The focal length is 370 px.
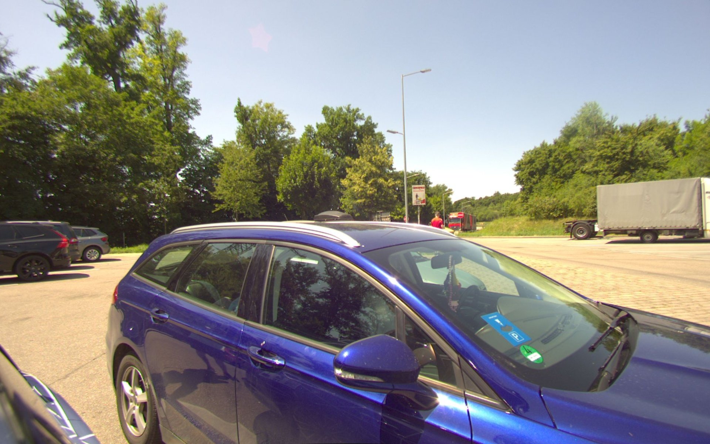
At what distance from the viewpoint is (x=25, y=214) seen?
68.1ft

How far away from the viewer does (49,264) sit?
10748mm

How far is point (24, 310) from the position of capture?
6.73 meters

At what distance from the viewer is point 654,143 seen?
35304mm

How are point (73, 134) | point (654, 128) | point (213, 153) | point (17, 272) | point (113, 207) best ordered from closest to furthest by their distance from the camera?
point (17, 272)
point (73, 134)
point (113, 207)
point (654, 128)
point (213, 153)

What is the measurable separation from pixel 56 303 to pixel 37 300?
0.91 metres

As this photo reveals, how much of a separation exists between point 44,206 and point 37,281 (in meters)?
17.5

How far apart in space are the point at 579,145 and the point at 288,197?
35.6 metres

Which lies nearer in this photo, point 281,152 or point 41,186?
point 41,186

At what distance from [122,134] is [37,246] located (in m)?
24.1

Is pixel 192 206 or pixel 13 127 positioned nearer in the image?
pixel 13 127

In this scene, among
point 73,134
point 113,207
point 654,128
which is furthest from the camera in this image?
point 654,128

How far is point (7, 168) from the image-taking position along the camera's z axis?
828 inches

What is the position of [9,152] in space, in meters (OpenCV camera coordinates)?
(-19.17, -3.72, 20.78)

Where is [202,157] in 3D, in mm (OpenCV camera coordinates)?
(-15706, -6552, 39394)

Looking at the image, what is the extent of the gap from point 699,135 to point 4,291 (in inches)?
1934

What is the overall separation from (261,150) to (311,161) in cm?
1068

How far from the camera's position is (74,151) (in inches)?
907

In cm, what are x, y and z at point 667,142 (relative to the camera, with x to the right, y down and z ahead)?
(3290, -785, 3821)

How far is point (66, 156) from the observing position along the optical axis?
24903mm

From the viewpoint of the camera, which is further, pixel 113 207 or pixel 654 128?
pixel 654 128

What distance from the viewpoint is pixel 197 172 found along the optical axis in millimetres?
41766

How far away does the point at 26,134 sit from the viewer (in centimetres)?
2490
